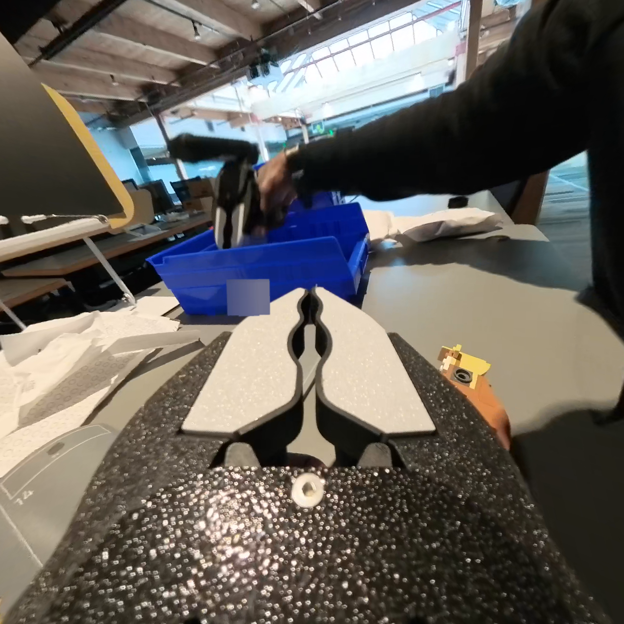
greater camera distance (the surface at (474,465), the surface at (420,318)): surface at (420,318)
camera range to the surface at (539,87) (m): 0.244
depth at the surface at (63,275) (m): 1.339
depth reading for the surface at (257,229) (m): 0.397
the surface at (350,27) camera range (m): 4.388
